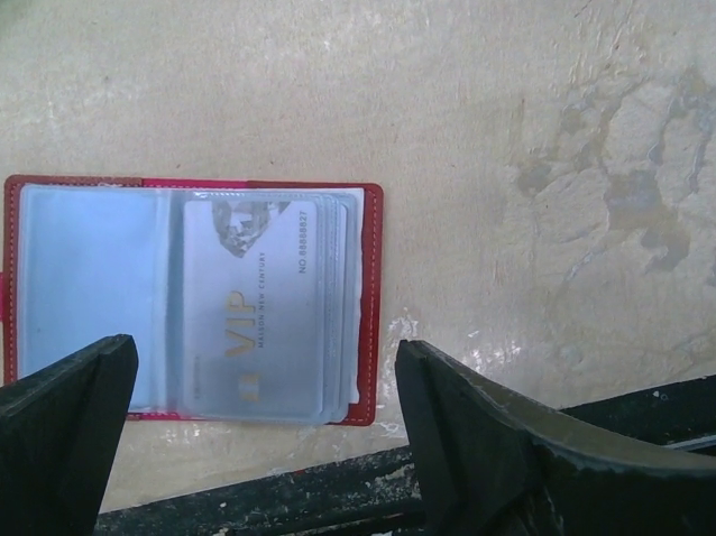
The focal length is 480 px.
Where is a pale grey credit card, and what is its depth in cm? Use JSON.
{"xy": [254, 356], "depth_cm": 19.6}
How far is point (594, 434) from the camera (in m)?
0.079
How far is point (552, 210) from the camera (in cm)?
21.1
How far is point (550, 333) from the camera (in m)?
0.213
